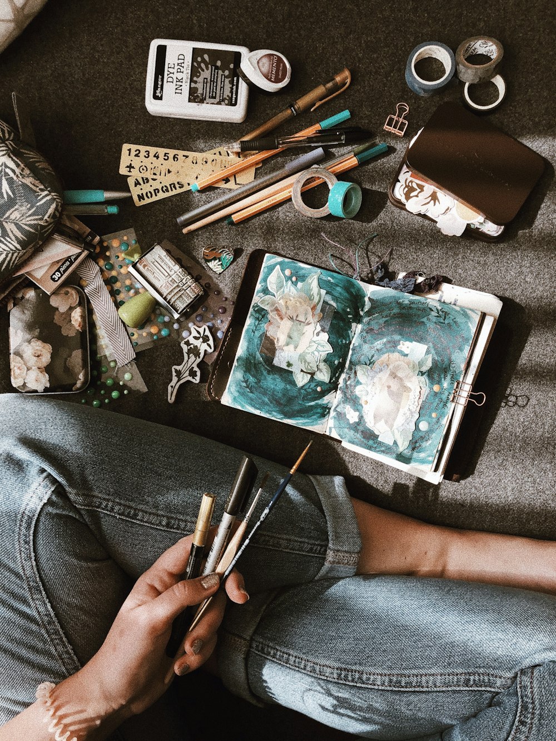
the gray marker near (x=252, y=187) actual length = 13.1cm.
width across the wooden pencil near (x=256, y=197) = 0.8cm.
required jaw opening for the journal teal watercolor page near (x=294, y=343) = 8.5cm.
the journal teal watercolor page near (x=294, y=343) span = 12.6cm.
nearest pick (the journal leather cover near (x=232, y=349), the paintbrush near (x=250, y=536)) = The paintbrush.
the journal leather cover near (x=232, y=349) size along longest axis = 22.1cm.
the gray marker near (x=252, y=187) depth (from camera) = 58.6cm.
